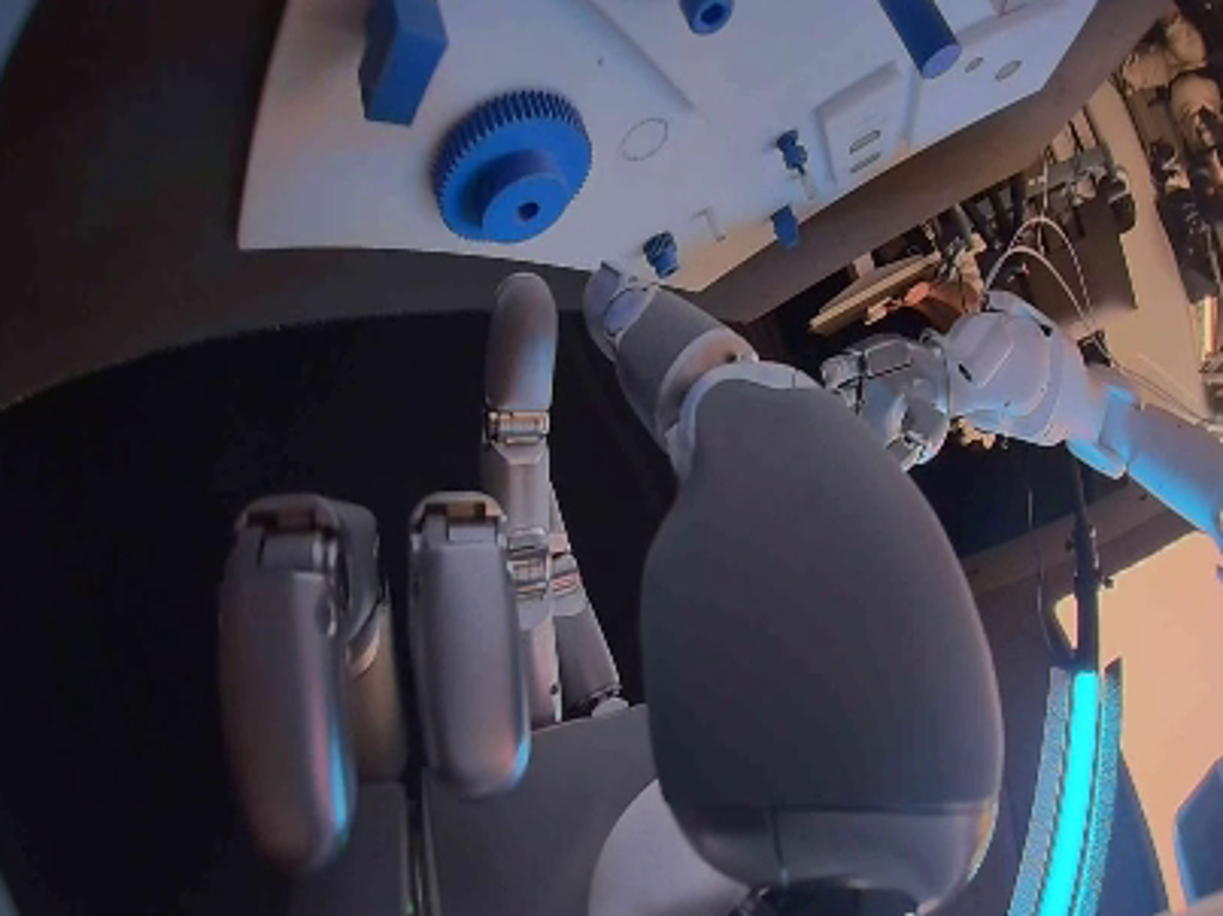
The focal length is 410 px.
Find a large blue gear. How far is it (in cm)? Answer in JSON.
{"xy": [517, 159], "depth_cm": 12.4}
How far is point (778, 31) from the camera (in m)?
0.117
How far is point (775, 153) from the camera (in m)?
0.217
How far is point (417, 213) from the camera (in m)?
0.144
